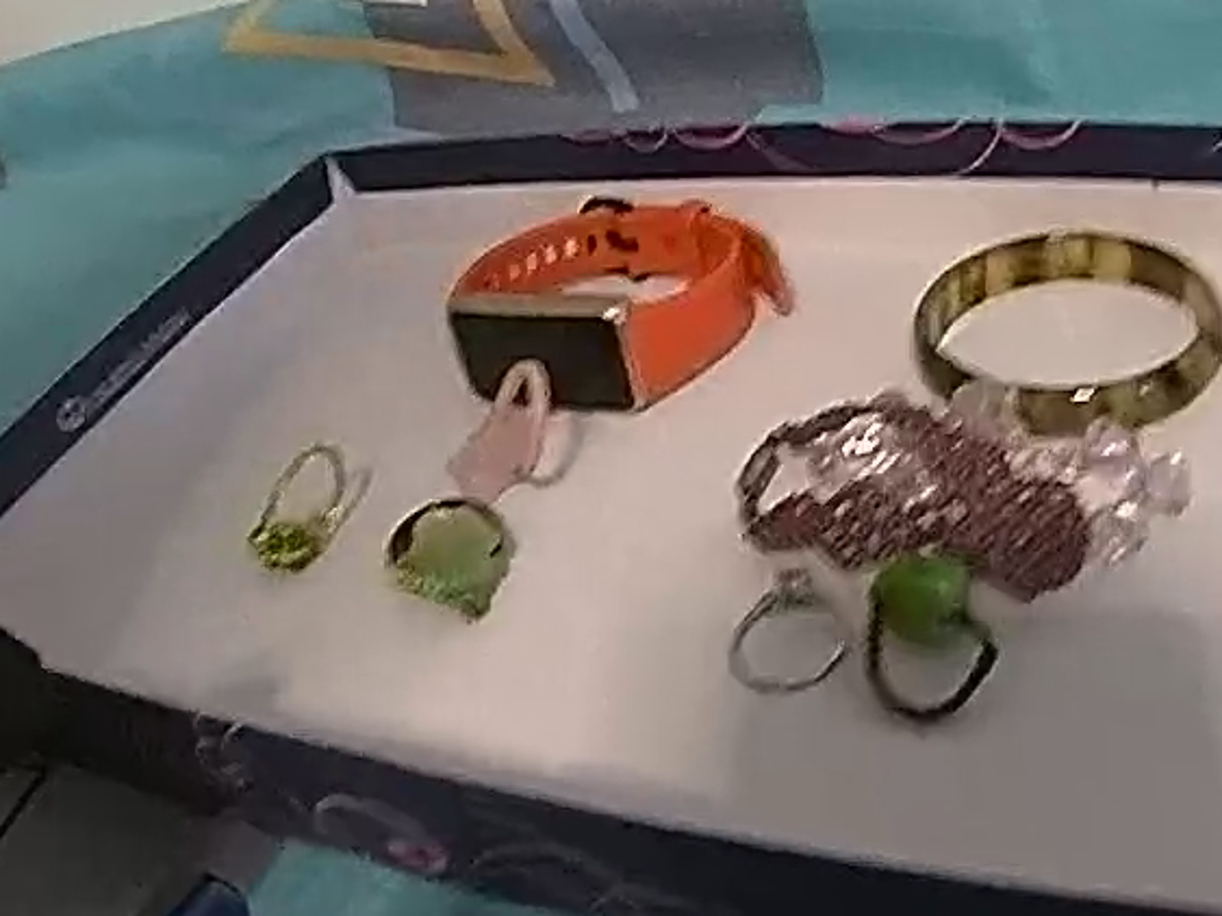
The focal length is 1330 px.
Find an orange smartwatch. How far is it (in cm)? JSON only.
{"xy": [604, 352], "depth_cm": 25.9}
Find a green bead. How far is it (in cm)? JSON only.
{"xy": [917, 587], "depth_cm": 19.9}
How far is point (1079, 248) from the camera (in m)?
0.274
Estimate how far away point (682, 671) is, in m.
0.211
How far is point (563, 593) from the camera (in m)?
0.231
